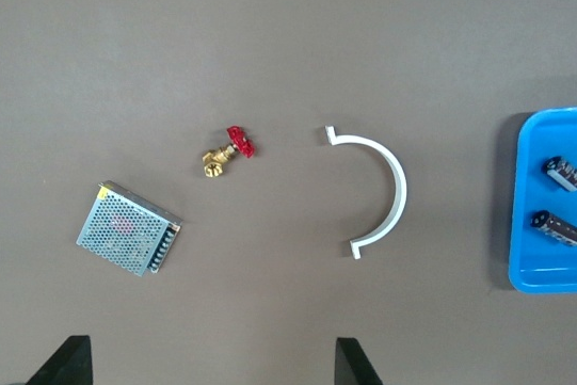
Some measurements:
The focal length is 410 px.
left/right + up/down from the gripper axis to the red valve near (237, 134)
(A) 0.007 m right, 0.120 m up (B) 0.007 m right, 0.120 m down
A
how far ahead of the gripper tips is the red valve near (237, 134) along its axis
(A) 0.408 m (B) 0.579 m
A
